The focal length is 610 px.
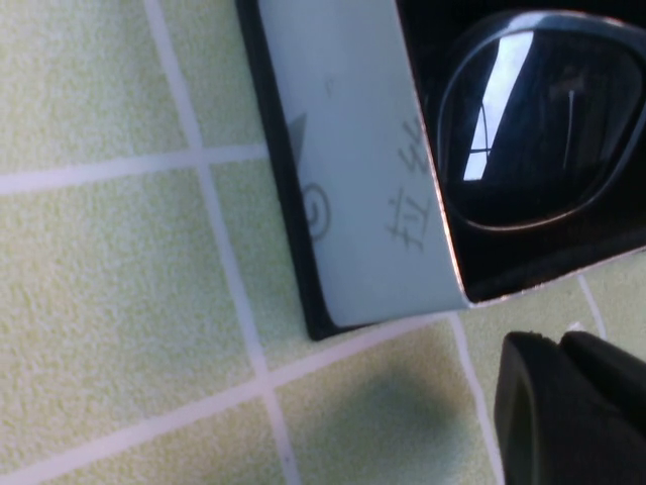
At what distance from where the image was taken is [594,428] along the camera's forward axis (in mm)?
79

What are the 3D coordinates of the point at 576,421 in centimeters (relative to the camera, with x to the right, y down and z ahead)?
(3.4, 2.3, 8.1)

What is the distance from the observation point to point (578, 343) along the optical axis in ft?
0.34

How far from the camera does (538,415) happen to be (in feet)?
0.27

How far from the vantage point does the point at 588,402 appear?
0.282 ft

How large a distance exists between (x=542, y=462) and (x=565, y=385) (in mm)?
21

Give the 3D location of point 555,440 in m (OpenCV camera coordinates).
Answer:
(0.029, 0.024, 0.077)

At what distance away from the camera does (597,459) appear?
0.237 feet

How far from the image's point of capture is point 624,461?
0.07 meters

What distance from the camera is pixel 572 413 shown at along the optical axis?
0.08m

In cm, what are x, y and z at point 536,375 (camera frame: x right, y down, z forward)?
(3.3, 1.9, 9.3)

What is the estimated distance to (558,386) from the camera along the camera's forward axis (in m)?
0.09

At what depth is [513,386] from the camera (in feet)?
0.34
